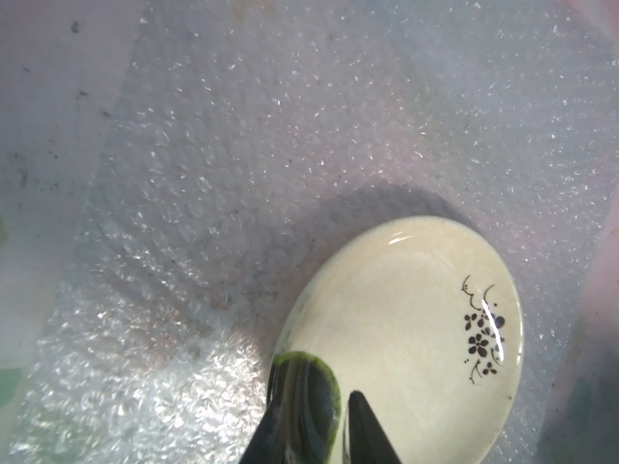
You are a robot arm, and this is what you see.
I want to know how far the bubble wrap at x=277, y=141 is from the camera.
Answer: 12 cm
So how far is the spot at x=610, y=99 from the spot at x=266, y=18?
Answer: 24 cm
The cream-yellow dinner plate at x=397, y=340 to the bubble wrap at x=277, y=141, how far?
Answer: 11 cm
